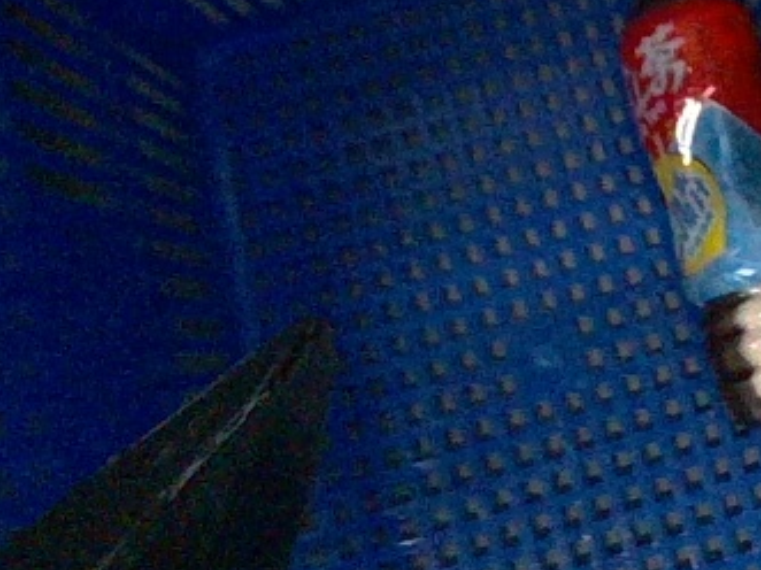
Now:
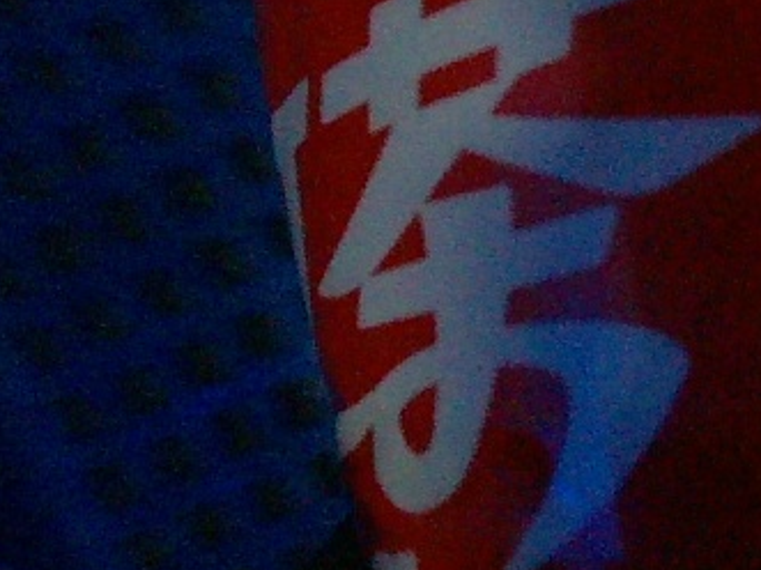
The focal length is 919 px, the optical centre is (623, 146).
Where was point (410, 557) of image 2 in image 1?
on the gripper
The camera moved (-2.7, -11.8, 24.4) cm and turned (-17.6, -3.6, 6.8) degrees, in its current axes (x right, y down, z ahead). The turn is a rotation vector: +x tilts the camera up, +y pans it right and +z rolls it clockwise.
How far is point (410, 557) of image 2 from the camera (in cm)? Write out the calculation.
In image 1: it moves with the camera, so can't triangulate
Depth by eye ≈ 6.5 cm
